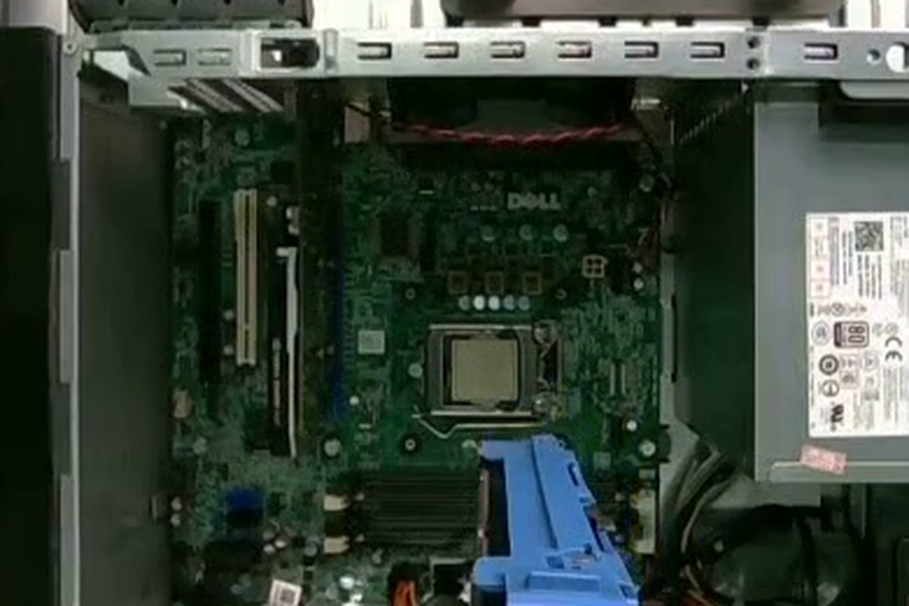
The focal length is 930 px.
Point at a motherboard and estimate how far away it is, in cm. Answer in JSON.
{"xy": [388, 306], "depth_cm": 45.8}
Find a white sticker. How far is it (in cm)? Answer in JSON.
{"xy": [863, 255], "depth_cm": 31.8}
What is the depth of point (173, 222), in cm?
45.8
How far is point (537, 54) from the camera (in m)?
0.30
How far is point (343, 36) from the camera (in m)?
0.30
